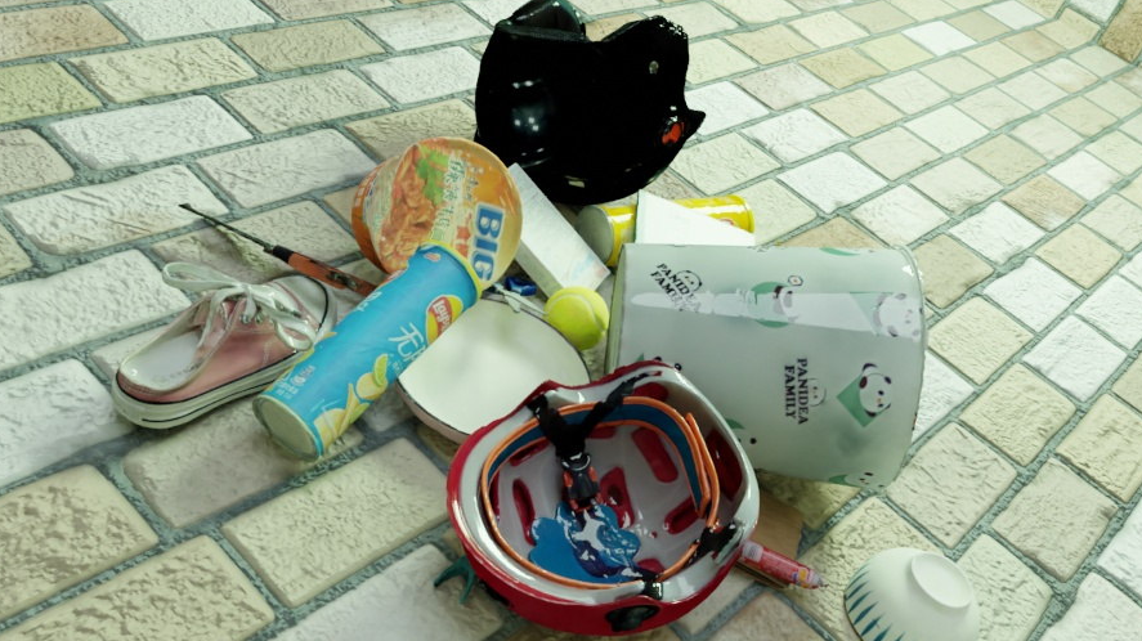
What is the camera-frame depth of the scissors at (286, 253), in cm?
109.2
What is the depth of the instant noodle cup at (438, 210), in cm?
112.5
